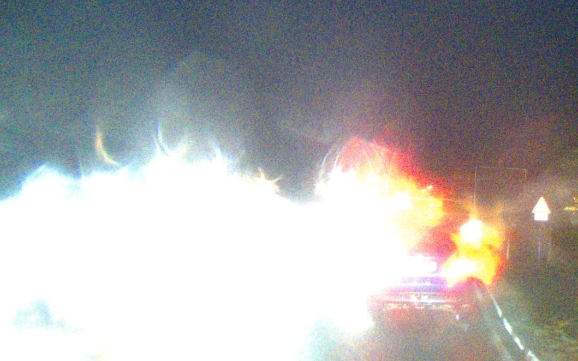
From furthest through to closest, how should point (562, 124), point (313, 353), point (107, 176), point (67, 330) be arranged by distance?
1. point (562, 124)
2. point (107, 176)
3. point (67, 330)
4. point (313, 353)

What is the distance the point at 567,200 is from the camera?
40.9m

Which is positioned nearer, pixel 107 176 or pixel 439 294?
pixel 439 294

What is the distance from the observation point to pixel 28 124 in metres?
23.4

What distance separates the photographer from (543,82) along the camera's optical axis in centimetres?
4119

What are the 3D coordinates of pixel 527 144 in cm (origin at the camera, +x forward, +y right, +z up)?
(4145, 1140, 166)

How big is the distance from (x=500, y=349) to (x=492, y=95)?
3172 centimetres

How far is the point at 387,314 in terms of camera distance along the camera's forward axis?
1368 cm

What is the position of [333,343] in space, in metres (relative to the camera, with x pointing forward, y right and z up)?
(11.87, 0.60, -2.11)

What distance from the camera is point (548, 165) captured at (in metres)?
41.2

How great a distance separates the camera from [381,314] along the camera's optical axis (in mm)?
13660

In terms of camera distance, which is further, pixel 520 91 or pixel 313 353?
pixel 520 91

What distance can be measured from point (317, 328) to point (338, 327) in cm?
33

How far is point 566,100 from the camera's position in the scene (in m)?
40.8

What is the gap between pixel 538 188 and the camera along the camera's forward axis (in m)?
41.3

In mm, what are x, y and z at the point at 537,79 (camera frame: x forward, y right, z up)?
(41180, 11800, 4604)

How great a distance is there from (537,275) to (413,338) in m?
29.5

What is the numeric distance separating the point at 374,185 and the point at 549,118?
2966cm

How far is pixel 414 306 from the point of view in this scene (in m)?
13.6

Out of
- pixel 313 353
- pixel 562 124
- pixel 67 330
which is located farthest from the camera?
pixel 562 124

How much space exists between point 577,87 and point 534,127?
2.68 metres

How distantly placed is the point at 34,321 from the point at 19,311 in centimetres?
28

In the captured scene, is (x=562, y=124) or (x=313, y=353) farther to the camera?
(x=562, y=124)
